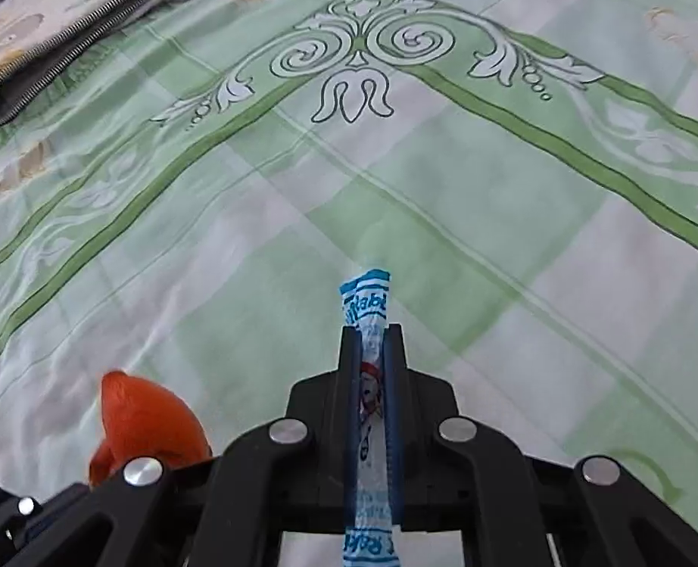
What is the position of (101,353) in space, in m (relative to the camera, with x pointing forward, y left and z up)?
(0.261, 0.154, -0.048)

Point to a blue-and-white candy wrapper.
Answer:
[368,456]

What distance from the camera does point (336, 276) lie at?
24.4 centimetres

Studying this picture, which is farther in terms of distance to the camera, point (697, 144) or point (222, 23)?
point (222, 23)

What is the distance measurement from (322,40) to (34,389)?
35.3 cm

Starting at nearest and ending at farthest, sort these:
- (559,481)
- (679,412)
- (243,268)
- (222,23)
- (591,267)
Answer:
(559,481) < (679,412) < (591,267) < (243,268) < (222,23)

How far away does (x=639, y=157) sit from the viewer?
0.229 m

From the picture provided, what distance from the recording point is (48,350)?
271 millimetres

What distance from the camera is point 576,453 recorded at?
0.173 meters

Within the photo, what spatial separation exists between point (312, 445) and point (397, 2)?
396 millimetres

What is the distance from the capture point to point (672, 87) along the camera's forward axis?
246 millimetres

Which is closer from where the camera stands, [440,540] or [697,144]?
[440,540]

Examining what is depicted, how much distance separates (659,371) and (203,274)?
0.817ft

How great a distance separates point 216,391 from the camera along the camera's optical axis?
0.231m

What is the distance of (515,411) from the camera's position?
0.189m

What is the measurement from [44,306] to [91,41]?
41.1 centimetres

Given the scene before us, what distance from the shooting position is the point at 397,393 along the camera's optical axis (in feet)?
0.318

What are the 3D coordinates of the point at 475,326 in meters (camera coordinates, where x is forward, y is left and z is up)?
(0.213, -0.059, -0.021)

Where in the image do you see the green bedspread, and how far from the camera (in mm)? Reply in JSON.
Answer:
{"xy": [444, 153], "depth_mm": 266}
